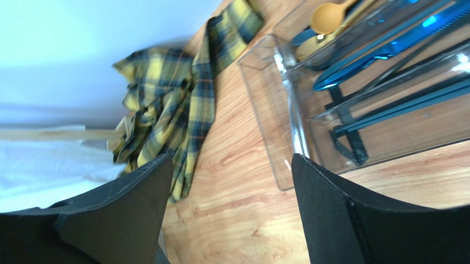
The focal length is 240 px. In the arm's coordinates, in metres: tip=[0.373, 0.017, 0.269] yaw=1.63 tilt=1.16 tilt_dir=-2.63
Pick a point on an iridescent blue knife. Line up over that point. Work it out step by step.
Iridescent blue knife: pixel (438, 21)
Spot straight below the gripper: (363, 154)
Offset right in the picture ≈ 0.089 m
Offset up in the picture ≈ 0.151 m
Picture right, in the arm's axes = (cos(yaw), sin(yaw)) = (cos(1.63), sin(1.63)) = (-0.059, 0.998)
Picture up, in the arm's axes = (-sin(yaw), cos(yaw)) = (-0.998, -0.059)
Move = offset right × picture right + offset up × picture up = 0.089 × (-0.059, 0.998) + 0.151 × (-0.998, -0.059) = (-0.156, 0.080) m
Target = tip + move = (0.373, 0.017) + (-0.156, 0.080) = (0.217, 0.097) m
Length of the move = √((-0.156)² + 0.080²) = 0.175 m
Lined up to begin with (within 0.02 m)? 0.175 ≥ 0.02, so no
